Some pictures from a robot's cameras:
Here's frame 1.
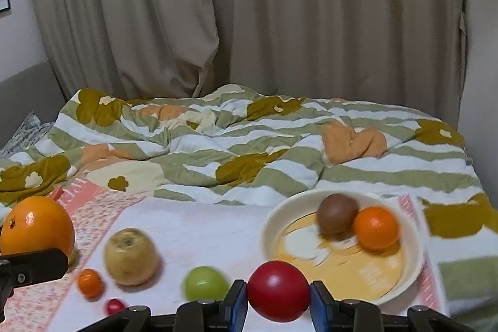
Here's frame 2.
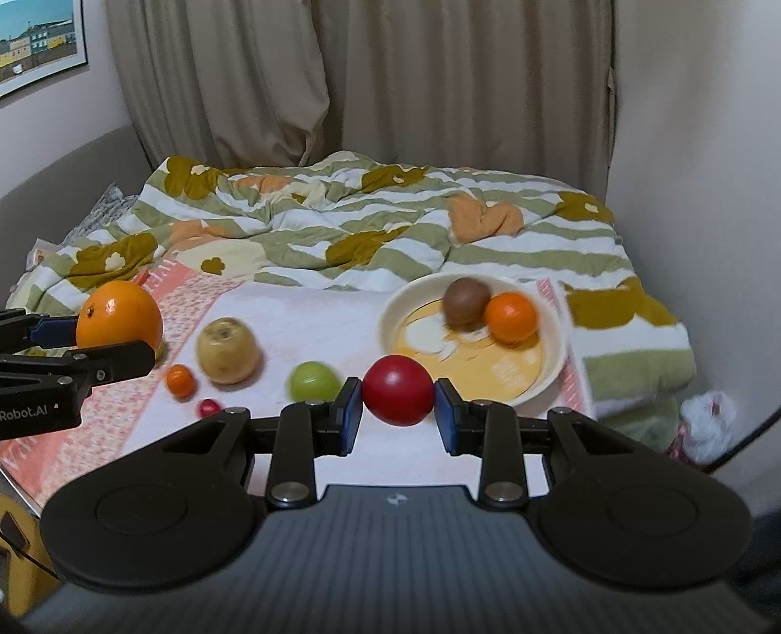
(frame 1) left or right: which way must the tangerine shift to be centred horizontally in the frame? left
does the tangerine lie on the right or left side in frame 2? right
